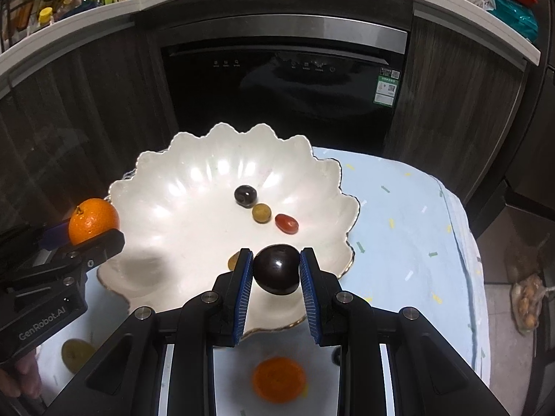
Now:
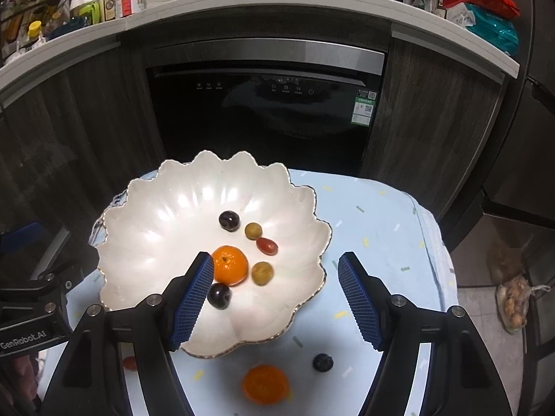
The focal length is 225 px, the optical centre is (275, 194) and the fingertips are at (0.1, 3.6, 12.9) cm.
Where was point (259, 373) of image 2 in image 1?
[272, 366]
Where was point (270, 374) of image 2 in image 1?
[285, 367]
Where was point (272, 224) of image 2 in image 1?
[292, 200]
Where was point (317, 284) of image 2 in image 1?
[343, 264]
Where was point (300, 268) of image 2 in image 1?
[324, 247]
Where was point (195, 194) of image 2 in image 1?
[210, 168]
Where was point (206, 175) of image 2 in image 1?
[222, 148]
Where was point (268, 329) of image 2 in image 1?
[286, 315]
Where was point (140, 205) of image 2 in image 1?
[149, 179]
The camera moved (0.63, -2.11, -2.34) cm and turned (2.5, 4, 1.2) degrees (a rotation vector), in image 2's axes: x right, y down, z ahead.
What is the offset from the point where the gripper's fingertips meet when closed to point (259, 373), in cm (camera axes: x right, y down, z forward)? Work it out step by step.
In image 1: (272, 366)
Lens distortion: too large to triangulate
Depth: about 15.8 cm
Right of the camera: about -1.5 cm
Down from the camera: about 16.5 cm
From the fingertips = (right, down, depth) - fingertips = (-1.5, 16.5, 15.8) - (0.1, 3.6, 12.9) = (-1.6, 12.9, 2.9) cm
Would closing now pinch that exact spot? no
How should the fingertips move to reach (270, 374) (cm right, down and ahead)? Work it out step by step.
In image 1: (285, 367)
Lens distortion: too large to triangulate
Depth: about 15.7 cm
Right of the camera: about -0.5 cm
Down from the camera: about 16.4 cm
From the fingertips = (right, down, depth) - fingertips = (-0.5, 16.4, 15.7) - (0.1, 3.6, 12.9) = (-0.6, 12.8, 2.8) cm
Would closing now pinch that exact spot? no
